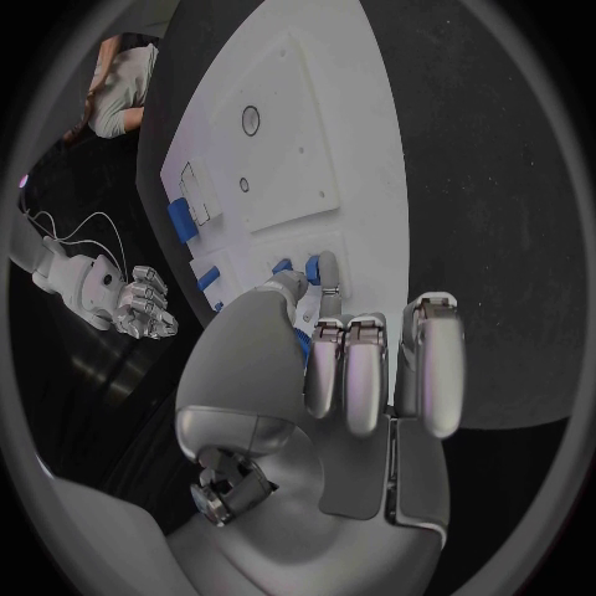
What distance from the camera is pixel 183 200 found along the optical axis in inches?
8.26

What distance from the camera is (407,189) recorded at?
0.087 m

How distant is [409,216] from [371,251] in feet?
0.117

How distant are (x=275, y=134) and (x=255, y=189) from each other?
47 mm

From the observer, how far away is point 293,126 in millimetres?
96

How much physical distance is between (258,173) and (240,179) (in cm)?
2.7

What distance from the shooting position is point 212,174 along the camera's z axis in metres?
0.163

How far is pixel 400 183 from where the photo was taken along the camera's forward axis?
86 mm

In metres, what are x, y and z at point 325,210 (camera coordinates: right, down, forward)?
(0.019, -0.054, 0.118)

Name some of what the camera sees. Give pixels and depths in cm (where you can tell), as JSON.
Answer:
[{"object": "small blue peg", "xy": [302, 344]}, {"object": "board", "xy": [293, 163], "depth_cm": 11.1}]

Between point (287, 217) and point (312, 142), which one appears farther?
point (287, 217)

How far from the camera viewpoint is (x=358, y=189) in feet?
0.339

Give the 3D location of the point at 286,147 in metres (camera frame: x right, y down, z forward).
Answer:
(-0.011, -0.093, 0.107)

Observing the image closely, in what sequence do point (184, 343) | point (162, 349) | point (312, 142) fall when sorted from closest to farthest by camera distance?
1. point (312, 142)
2. point (162, 349)
3. point (184, 343)

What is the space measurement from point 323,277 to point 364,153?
0.079 meters

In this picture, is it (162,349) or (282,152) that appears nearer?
(282,152)

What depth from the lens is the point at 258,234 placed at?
0.579ft

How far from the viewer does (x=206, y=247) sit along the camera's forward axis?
0.830ft
